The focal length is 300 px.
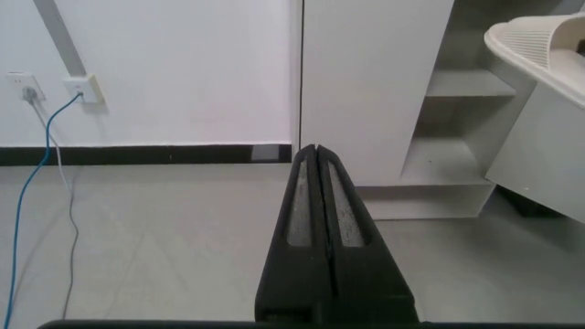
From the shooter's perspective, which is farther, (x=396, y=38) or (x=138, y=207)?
(x=138, y=207)

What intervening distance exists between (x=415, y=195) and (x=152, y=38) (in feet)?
2.420

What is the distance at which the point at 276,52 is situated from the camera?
69.9 cm

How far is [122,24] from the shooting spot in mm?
655

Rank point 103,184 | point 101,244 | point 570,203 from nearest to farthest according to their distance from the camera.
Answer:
point 570,203 → point 101,244 → point 103,184

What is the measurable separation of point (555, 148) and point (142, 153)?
954 millimetres

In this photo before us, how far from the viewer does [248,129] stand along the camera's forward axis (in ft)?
2.696

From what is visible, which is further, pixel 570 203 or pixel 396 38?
pixel 570 203

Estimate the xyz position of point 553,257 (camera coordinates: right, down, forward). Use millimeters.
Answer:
(615, 205, 676)

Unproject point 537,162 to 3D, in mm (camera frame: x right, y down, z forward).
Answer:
(481, -12, 562)

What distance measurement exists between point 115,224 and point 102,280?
0.144m

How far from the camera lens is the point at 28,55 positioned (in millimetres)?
689

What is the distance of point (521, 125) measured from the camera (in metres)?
0.558

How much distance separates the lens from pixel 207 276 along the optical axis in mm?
632

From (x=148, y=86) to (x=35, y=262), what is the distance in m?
0.471

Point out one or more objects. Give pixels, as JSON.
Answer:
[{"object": "white slippers", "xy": [539, 46]}]

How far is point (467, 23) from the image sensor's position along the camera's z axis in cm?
65.0

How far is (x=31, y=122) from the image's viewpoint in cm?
78.8
